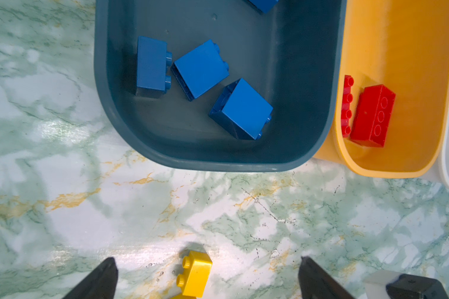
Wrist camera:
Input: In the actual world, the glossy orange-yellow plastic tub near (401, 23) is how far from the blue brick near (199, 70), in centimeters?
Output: Just about 27.7 cm.
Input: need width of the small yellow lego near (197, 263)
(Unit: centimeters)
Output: I'd put it at 2.3 cm.
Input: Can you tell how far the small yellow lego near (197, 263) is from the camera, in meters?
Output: Estimated at 0.180 m.
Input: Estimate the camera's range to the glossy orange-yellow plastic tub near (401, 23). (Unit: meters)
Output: About 0.249 m.
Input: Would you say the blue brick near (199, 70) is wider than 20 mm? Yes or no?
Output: Yes.
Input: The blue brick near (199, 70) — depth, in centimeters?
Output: Its depth is about 16.8 cm.
